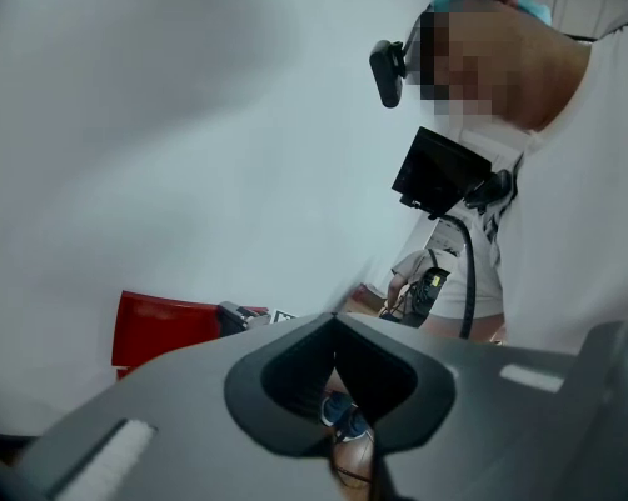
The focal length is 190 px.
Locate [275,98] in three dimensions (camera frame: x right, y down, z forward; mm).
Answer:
(-73, -254, 260)

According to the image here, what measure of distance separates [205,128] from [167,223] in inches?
5.96

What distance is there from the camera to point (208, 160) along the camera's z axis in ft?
0.83

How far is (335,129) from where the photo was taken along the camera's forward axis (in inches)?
15.35

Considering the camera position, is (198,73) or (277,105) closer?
(198,73)

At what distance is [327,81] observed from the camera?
29.7 centimetres

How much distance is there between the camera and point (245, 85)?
217 millimetres

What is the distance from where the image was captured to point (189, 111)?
192 millimetres

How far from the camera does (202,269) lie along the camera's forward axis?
0.35 meters

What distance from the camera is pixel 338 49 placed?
256 millimetres

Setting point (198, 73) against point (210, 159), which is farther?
point (210, 159)

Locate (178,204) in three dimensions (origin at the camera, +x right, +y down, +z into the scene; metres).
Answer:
(-0.207, -0.063, 0.255)

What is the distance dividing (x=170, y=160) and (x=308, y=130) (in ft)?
0.85

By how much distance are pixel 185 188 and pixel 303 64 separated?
0.29 m

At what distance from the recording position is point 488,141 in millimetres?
909

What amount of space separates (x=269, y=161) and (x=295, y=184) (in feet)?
0.29

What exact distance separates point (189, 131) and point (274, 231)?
0.27 m

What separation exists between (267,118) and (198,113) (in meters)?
0.12

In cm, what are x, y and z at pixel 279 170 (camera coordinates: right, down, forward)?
(-7.2, -15.8, 35.6)

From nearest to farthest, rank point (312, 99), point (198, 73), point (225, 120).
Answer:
1. point (198, 73)
2. point (225, 120)
3. point (312, 99)

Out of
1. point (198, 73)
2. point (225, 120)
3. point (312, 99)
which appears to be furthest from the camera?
point (312, 99)

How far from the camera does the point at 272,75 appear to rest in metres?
0.23
